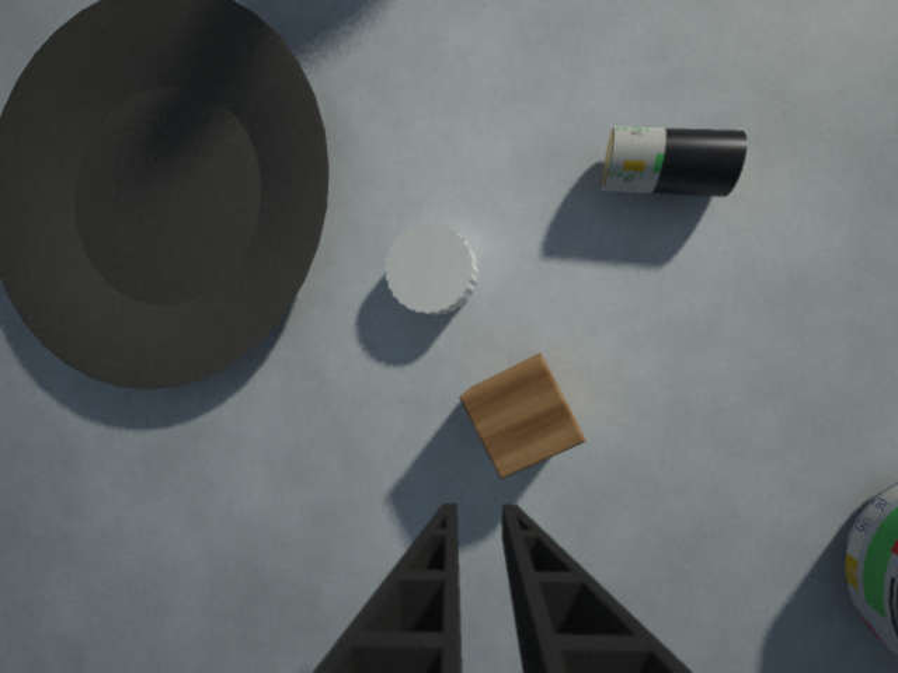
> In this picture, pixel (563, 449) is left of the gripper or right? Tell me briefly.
Right, I think.
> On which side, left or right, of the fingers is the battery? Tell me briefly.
The battery? right.
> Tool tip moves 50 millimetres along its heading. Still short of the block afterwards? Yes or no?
No
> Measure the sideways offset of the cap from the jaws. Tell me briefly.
Roughly 19 millimetres to the left for the cap.
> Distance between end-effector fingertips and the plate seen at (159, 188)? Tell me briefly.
Estimated at 247 millimetres.
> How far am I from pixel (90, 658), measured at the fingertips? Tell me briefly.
Pixel (90, 658) is 287 millimetres away.
